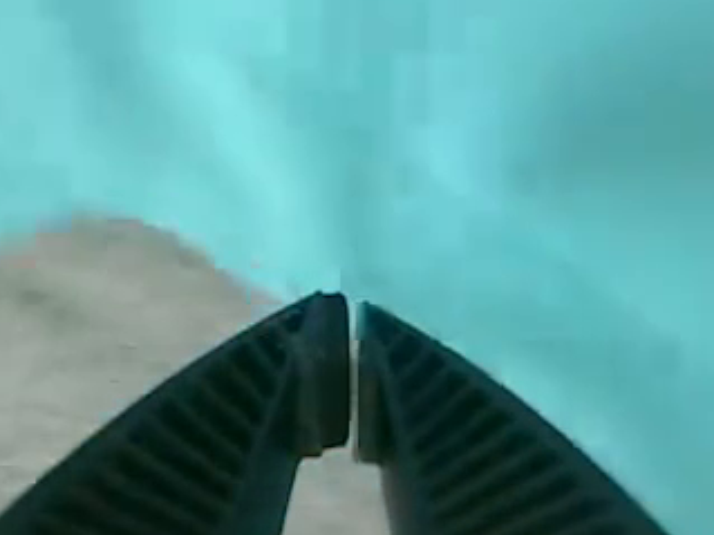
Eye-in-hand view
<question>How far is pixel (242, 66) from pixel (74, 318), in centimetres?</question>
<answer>6.8 centimetres</answer>
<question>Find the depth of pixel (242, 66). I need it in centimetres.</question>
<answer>16.2 centimetres</answer>
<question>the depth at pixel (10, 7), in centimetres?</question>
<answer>16.1 centimetres</answer>
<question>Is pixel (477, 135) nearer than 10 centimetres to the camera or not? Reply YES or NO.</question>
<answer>NO</answer>
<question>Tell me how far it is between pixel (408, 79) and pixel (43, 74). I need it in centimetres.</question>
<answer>6.0 centimetres</answer>
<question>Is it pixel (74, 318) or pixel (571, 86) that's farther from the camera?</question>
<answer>Pixel (74, 318)</answer>
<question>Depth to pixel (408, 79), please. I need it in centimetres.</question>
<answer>15.9 centimetres</answer>
